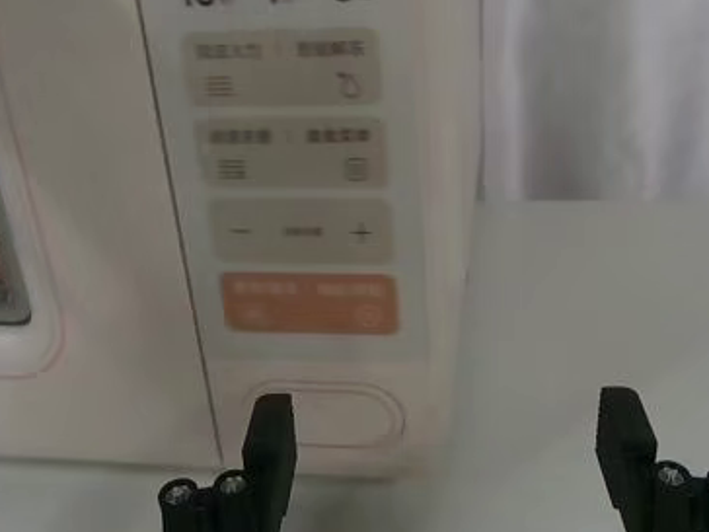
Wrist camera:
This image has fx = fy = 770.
- the orange key actual length: 59 millimetres
- line length the button @ (328, 416) to the orange key @ (308, 304): 46 millimetres
- the orange key depth value: 252 millimetres
